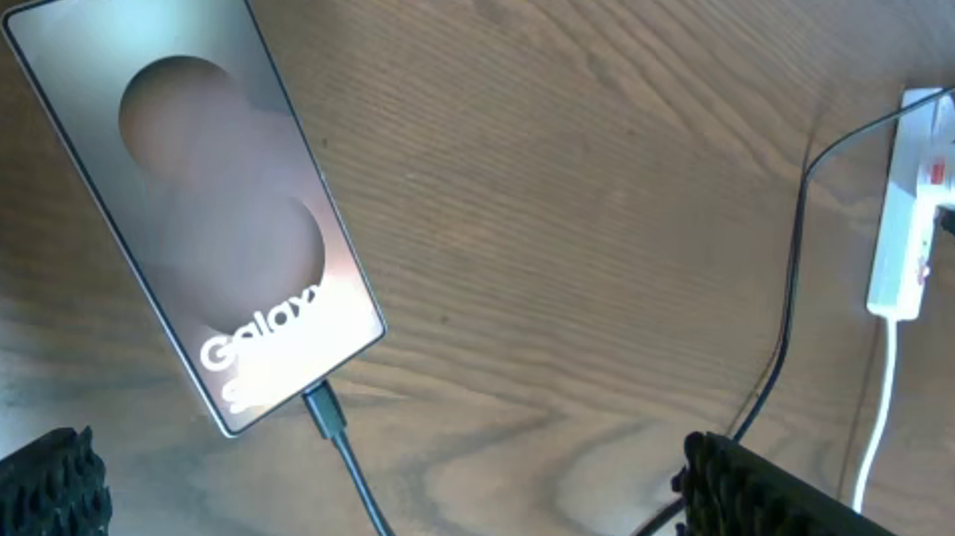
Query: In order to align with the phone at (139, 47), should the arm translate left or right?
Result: left
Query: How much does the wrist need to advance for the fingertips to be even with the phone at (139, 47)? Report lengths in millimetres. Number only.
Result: 151
